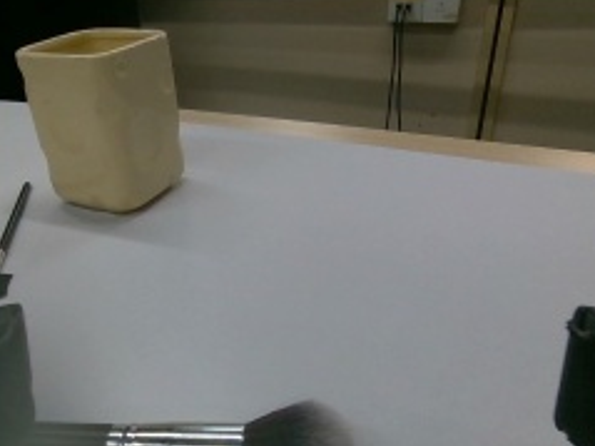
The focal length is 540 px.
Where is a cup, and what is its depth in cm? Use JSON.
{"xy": [95, 71], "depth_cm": 32.2}
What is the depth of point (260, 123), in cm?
59.2
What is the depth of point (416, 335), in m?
0.255
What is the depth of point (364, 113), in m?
1.522
